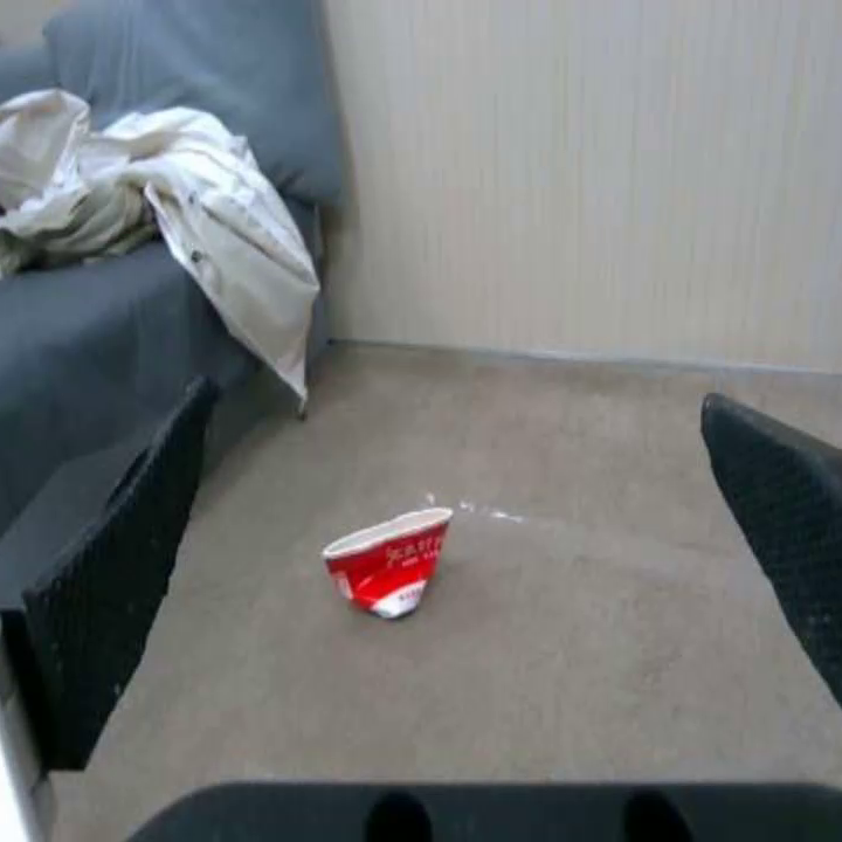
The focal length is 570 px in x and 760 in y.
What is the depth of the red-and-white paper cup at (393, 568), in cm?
67.4
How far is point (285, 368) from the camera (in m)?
1.02
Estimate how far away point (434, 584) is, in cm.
72.4
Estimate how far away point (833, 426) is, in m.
0.88
